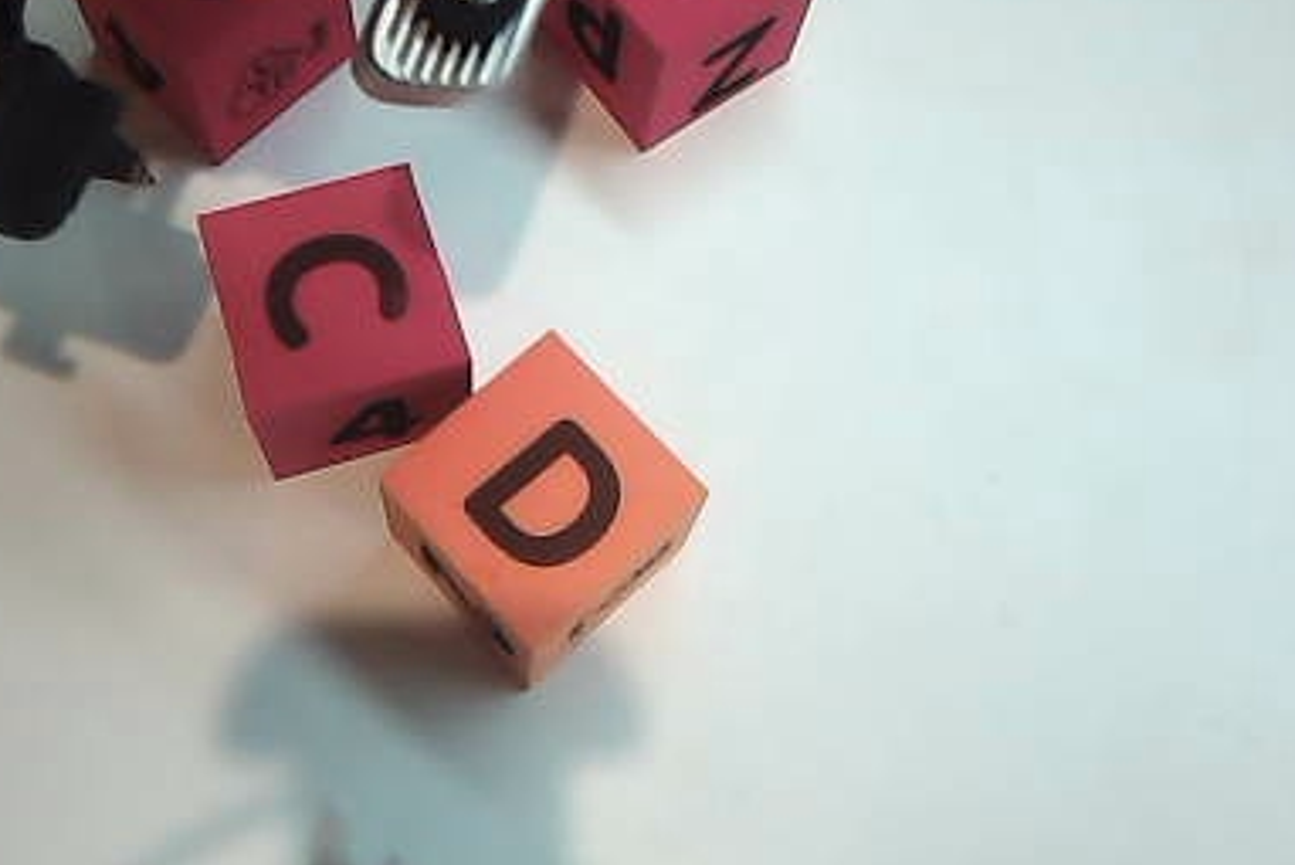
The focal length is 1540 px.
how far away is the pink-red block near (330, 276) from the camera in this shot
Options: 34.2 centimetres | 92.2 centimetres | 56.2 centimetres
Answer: 34.2 centimetres
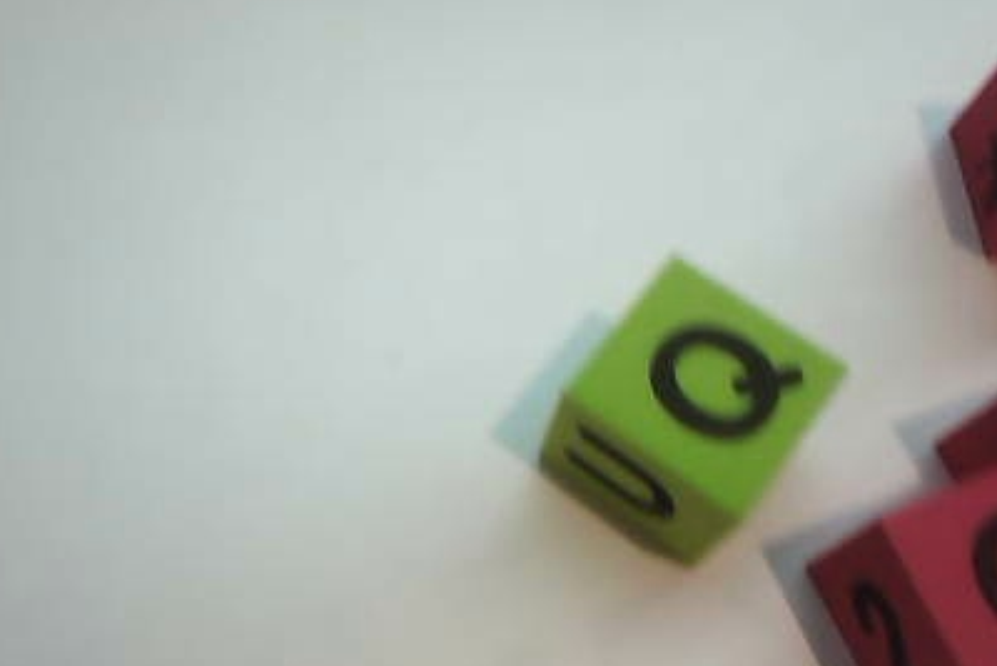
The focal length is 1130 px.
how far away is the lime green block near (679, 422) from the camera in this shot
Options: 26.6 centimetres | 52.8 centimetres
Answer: 26.6 centimetres
